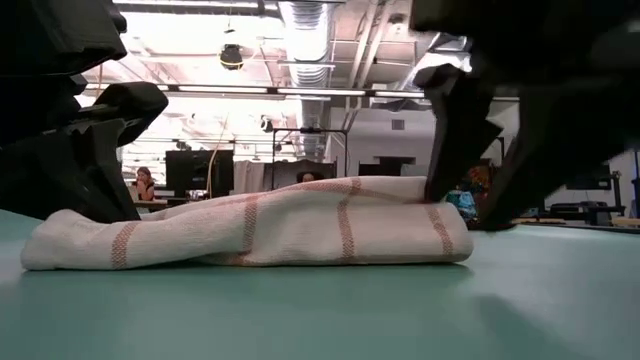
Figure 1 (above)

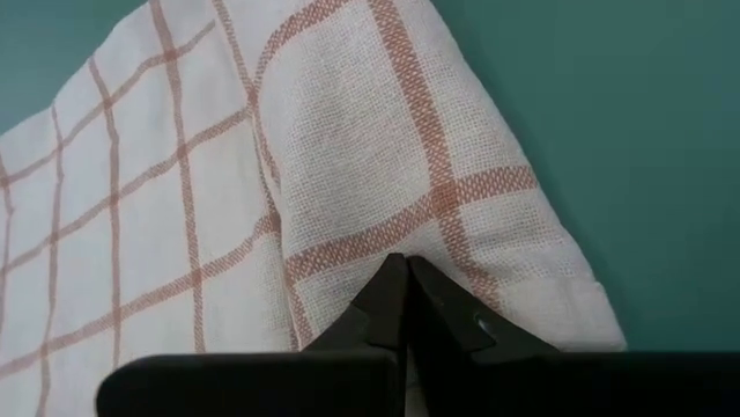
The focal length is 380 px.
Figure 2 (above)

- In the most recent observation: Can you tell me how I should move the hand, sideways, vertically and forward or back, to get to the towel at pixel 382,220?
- left: 0.8 cm / up: 1.5 cm / forward: 0.7 cm
